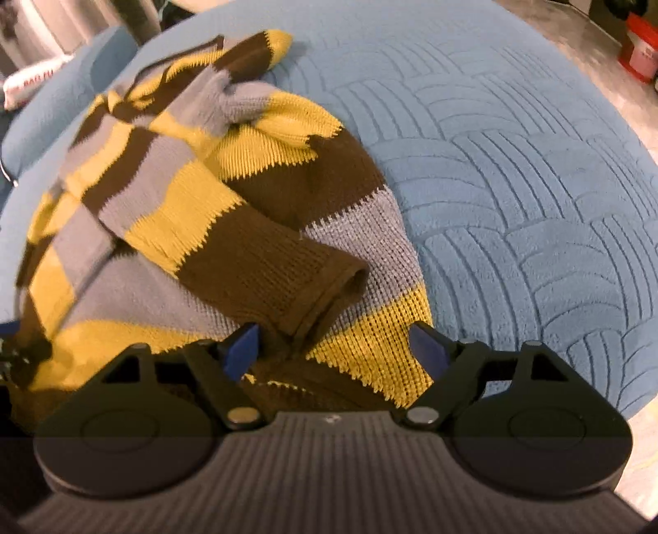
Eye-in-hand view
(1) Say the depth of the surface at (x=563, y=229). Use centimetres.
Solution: That's 14.7 cm.
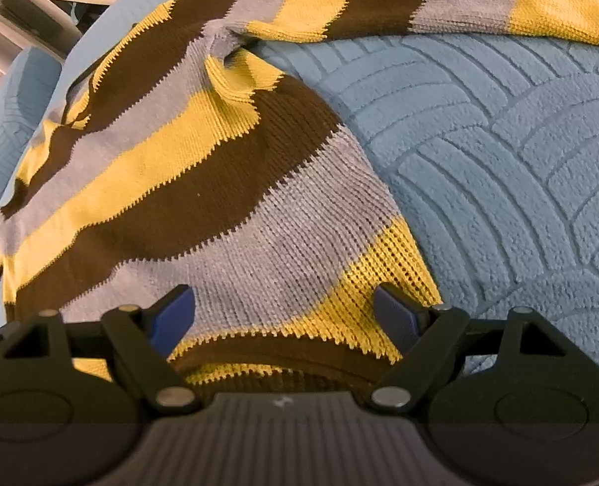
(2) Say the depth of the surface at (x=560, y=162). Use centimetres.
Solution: That's 13.0 cm.
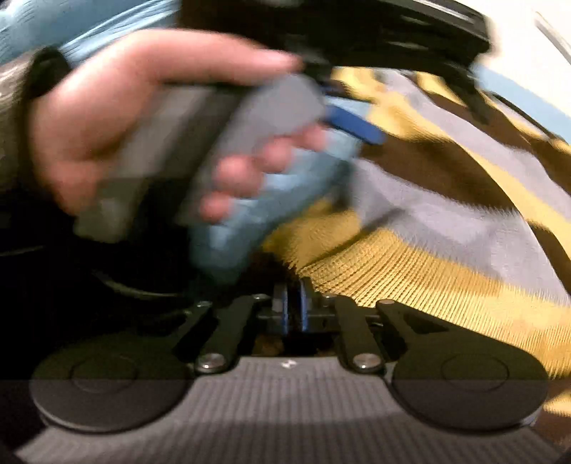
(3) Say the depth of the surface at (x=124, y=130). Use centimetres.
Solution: That's 8.5 cm.
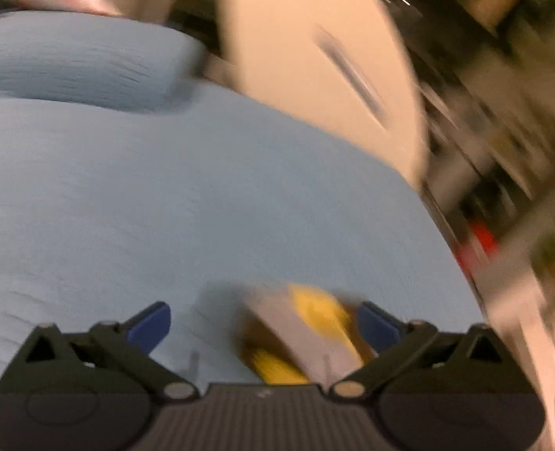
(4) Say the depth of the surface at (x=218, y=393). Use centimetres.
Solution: That's 5.8 cm.
